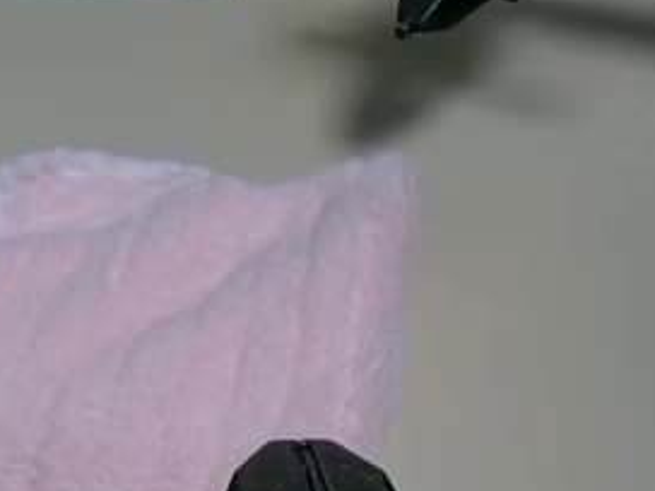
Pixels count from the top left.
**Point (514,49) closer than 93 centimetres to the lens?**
Yes

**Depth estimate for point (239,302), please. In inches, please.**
About 9.0 inches

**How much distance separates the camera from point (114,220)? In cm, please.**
About 26.1 centimetres

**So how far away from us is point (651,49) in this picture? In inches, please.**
About 18.7 inches

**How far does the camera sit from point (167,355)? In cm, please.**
About 21.3 centimetres

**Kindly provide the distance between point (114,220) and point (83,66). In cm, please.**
About 18.4 centimetres

